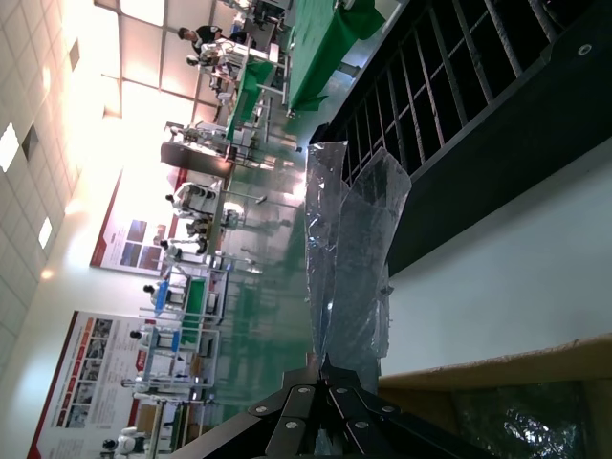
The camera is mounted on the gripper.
**Question:** How far away does the spot at pixel (x=604, y=321) sit from the point where this was shot?
**Answer:** Approx. 0.4 m

**Question:** Looking at this photo, what's the depth of the spot at pixel (x=101, y=275)?
**Answer:** Approx. 7.4 m

**Question:** between the spot at pixel (x=576, y=142) and the spot at pixel (x=41, y=255) which is further from camera
**Answer:** The spot at pixel (x=41, y=255)

**Question:** Depth of the spot at pixel (x=250, y=368) from the viewer?
**Answer:** Approx. 4.6 m

**Question:** Does the spot at pixel (x=21, y=261) fall at a range of less than 4 m from the camera?
**Answer:** No

